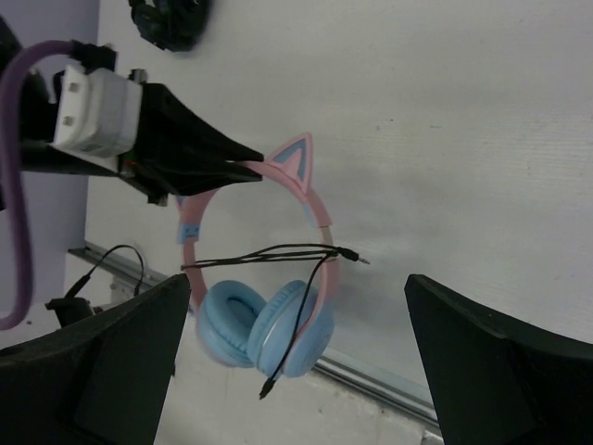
**Question:** Distance between end-effector fingertips and the pink headband?
**Answer:** 18.6 cm.

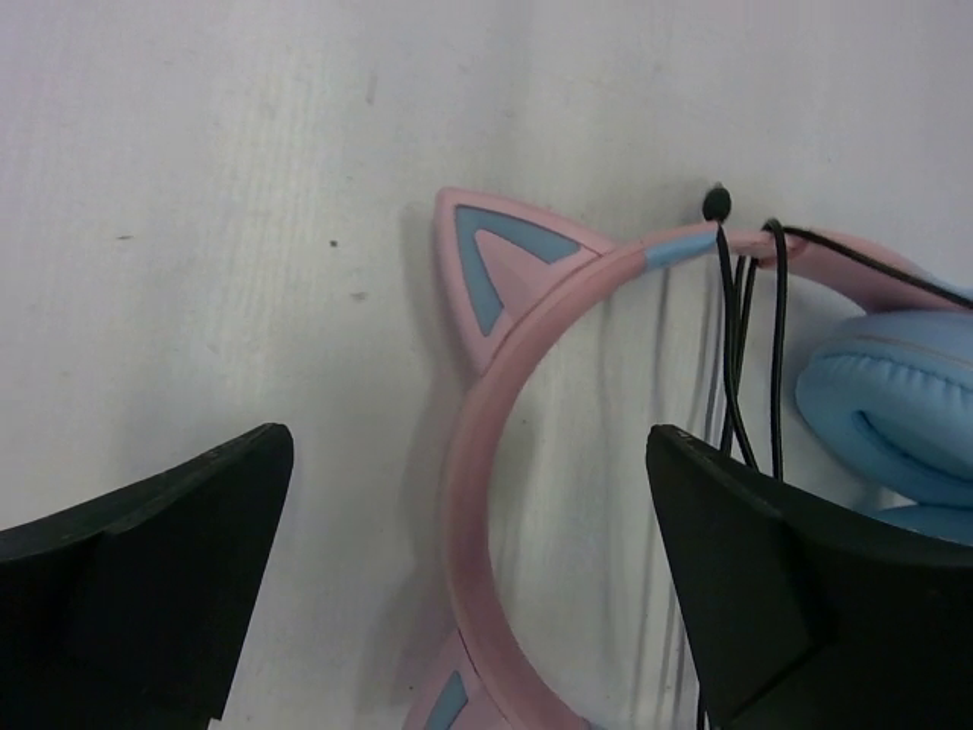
**Question:** Distance between end-effector fingertips and the pink headband?
**Answer:** 5.5 cm.

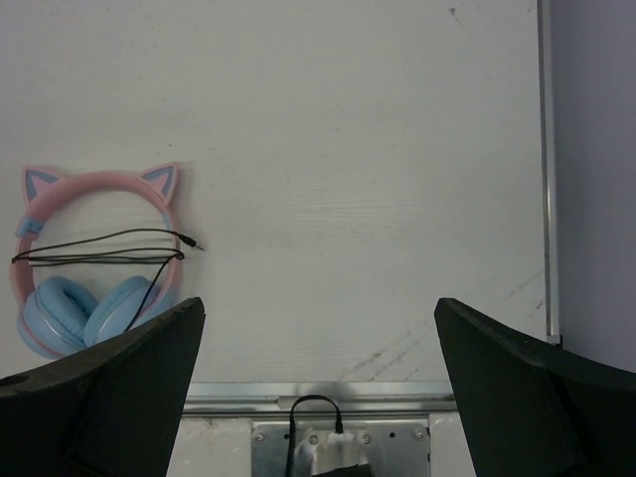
**Question:** Distance between end-effector fingertips and the cat ear at [160, 178]?
**Answer:** 37.3 cm.

